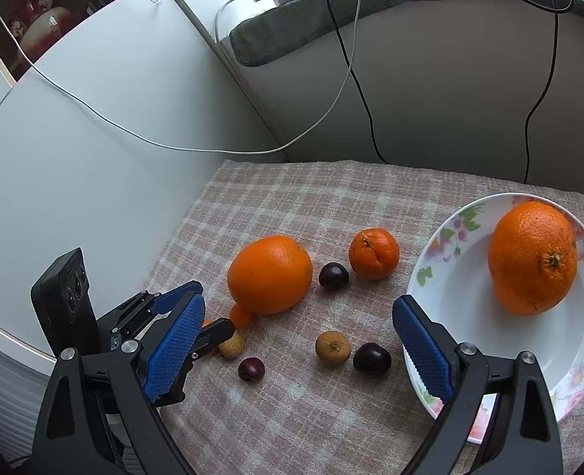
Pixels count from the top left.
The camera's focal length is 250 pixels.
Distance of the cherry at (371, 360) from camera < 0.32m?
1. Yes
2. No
1
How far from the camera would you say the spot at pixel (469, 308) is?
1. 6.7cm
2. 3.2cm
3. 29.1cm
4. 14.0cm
4
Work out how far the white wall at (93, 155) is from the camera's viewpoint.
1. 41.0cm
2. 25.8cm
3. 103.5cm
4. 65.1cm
2
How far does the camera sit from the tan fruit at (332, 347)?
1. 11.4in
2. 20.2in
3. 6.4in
3
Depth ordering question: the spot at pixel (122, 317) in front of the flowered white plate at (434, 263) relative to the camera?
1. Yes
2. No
2
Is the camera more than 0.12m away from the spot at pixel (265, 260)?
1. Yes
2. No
1
